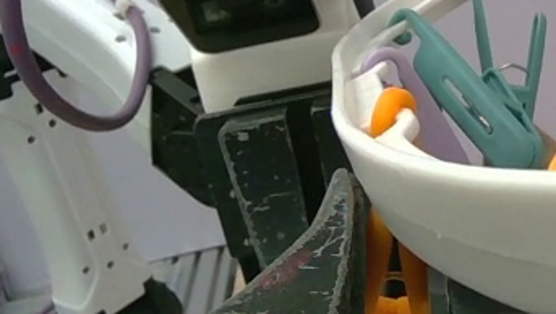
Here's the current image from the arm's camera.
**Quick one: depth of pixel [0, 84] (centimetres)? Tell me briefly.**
About 53.3 cm from the camera.

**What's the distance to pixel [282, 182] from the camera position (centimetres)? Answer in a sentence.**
I'd say 21.7 cm.

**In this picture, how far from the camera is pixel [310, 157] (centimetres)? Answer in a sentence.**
I'd say 21.8 cm.

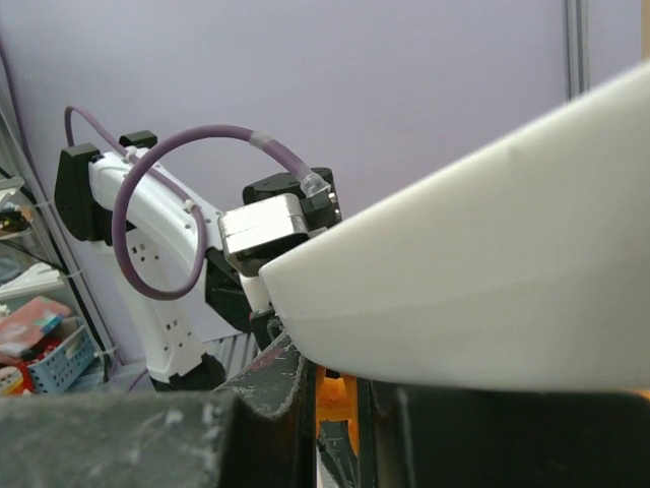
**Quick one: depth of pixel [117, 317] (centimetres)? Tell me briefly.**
About 89.7 cm from the camera.

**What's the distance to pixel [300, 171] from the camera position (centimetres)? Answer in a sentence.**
I'd say 23.9 cm.

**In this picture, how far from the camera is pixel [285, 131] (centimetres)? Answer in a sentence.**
I'd say 82.5 cm.

